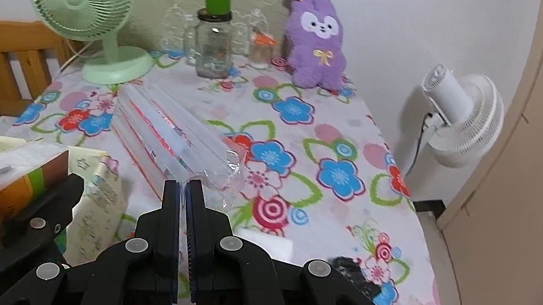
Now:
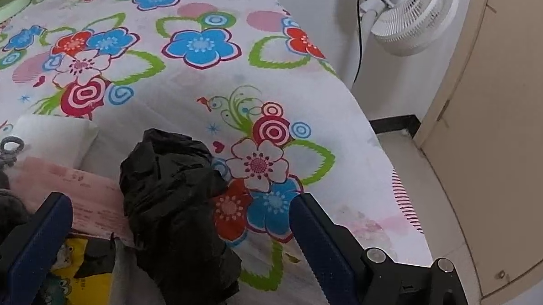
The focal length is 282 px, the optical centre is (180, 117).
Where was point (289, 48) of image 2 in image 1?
[391, 186]
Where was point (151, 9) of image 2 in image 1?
[293, 124]
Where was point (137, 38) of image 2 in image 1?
[294, 159]
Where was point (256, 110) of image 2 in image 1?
[376, 238]
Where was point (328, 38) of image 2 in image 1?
[391, 131]
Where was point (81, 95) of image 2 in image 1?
[269, 211]
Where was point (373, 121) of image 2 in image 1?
hidden
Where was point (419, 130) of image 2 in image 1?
[443, 214]
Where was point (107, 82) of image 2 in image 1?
[287, 203]
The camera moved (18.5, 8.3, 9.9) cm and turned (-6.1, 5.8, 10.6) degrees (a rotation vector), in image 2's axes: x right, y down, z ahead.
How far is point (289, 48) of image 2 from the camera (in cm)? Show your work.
Same point in image 1: (391, 186)
Lens distortion: too large to triangulate
Depth by eye ≈ 26.9 cm
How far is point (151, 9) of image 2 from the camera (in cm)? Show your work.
Same point in image 1: (293, 124)
Lens distortion: too large to triangulate
Depth by eye ≈ 37.9 cm
